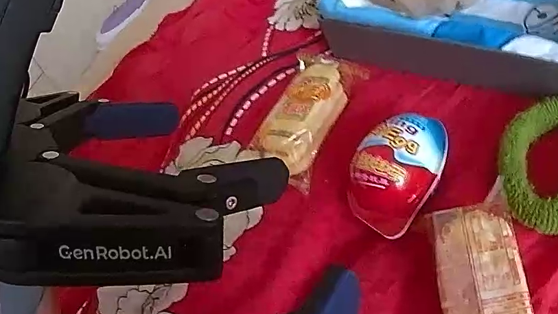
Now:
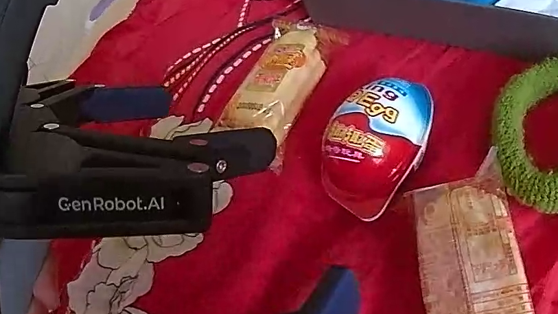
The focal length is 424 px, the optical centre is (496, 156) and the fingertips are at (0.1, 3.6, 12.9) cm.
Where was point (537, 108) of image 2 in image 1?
[538, 143]
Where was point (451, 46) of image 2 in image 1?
[462, 84]
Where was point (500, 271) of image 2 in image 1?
[506, 282]
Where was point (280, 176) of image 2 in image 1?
[308, 198]
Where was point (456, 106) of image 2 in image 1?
[468, 140]
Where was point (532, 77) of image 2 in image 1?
[534, 115]
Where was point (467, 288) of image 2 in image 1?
[478, 295]
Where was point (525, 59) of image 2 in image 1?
[528, 98]
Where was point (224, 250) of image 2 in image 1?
[255, 262]
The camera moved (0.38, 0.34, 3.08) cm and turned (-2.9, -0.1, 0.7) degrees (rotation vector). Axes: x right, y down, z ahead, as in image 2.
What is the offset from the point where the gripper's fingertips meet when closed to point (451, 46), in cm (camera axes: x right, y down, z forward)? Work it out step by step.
Same point in image 1: (462, 84)
Lens distortion: too large to triangulate
Depth: about 24.8 cm
Right of the camera: about -2.7 cm
Down from the camera: about -6.6 cm
Offset = (right, down, depth) - fingertips = (-2.7, -6.6, 24.8) - (0.1, 3.6, 12.9) = (-2.8, -10.2, 11.9) cm
Would closing now pinch that exact spot? no
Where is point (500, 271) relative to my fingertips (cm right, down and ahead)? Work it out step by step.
Same point in image 1: (506, 282)
Lens distortion: small
With the camera's turn undone = (506, 282) rotated by (2.9, 0.1, -0.7) degrees = (508, 259)
Shift in y = 259 - 271 = -12 px
Pixels from centre = 259 - 156 = 103 px
Depth = (focal length * move down - pixels from centre * move ahead) / shift = (424 * 0.34 - 103 * 3.08) / (-12) = (144.16 - 317.24) / (-12) = -173.08 / (-12) = 14.4 cm
Right of the camera = (x - centre x) * depth / focal length = (500 - 496) * 14.4 / 424 = 0.1 cm
Down from the camera = (y - centre y) * depth / focal length = (271 - 156) * 14.4 / 424 = 3.9 cm
Offset = (right, down, depth) - fingertips = (0.1, 3.9, 14.4) - (0.1, 3.6, 12.9) = (0.0, 0.3, 1.5) cm
Would closing now pinch that exact spot? maybe
